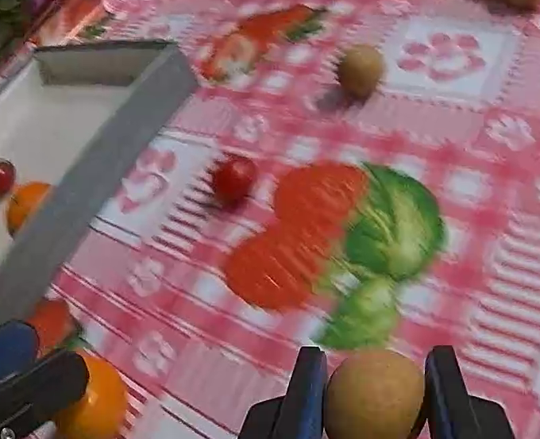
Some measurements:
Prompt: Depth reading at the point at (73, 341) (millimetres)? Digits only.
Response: 219

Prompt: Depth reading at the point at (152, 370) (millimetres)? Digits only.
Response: 192

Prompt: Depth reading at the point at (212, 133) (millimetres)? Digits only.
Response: 269

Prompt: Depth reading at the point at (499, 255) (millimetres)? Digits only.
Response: 161

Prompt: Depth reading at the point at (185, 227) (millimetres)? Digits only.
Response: 232

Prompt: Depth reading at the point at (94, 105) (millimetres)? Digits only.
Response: 342

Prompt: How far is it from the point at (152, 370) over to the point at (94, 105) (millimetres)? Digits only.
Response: 225

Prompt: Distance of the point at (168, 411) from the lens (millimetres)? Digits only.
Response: 178

